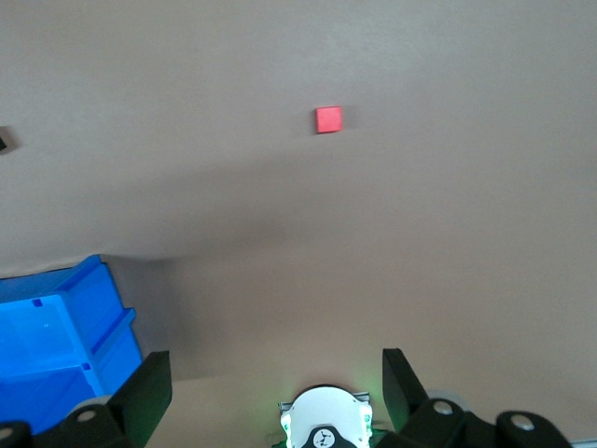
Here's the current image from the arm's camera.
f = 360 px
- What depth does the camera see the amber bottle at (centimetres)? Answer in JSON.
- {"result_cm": null}
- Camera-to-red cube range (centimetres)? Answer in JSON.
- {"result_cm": 53.5}
